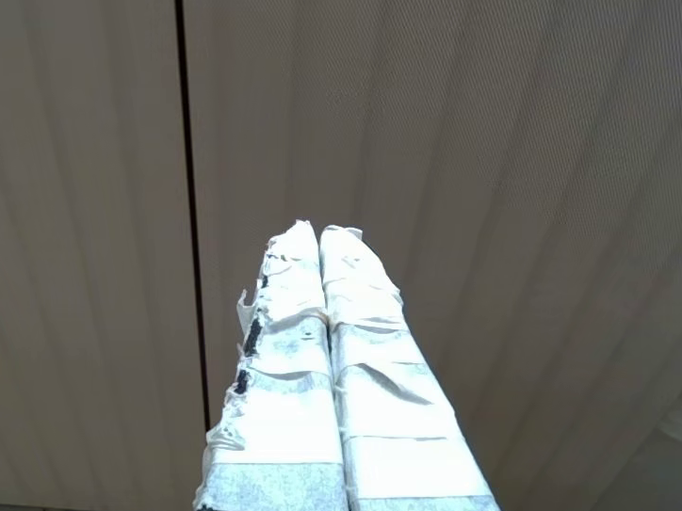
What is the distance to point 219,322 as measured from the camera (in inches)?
18.86

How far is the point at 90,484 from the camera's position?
2.049 feet

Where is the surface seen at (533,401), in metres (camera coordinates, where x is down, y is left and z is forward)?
(0.129, -0.167, 0.557)

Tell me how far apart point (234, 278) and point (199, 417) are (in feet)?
0.588

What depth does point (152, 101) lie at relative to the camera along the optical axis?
36.3cm

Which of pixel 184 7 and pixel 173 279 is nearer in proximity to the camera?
pixel 184 7

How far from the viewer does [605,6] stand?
1.136ft

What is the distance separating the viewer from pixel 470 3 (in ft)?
1.117

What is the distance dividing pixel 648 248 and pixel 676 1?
0.168 metres

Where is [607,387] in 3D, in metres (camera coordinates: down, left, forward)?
(0.113, -0.225, 0.547)

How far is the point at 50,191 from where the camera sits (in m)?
0.397

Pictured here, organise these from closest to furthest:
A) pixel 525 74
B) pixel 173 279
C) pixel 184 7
pixel 184 7 < pixel 525 74 < pixel 173 279

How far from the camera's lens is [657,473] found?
2.158ft

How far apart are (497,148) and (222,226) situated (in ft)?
0.606

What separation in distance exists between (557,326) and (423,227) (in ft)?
0.488

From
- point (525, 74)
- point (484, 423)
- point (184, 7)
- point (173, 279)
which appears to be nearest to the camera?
point (184, 7)

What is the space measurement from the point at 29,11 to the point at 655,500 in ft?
2.448

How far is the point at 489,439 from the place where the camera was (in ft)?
1.942

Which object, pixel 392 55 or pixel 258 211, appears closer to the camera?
pixel 392 55

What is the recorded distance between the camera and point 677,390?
0.556 meters

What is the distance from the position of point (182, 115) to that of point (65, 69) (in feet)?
0.236

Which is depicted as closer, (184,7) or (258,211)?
(184,7)

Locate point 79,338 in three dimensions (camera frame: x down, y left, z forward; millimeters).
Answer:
(68, 216, 485)
